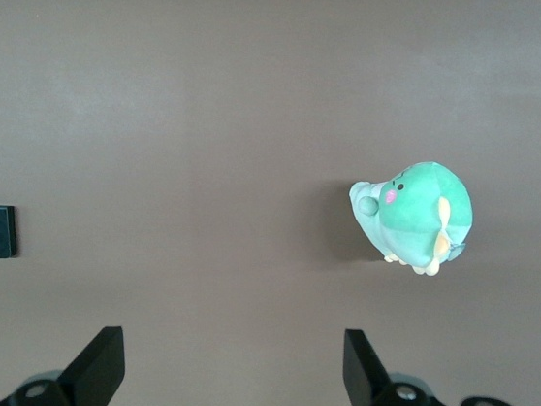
To line the gripper up with the plush toy at [416, 215], it should move 18.6 cm to the right and 1.5 cm up.
Depth-wise, along the approach, the plush toy at [416, 215] lies in front of the fingers by 25.8 cm.
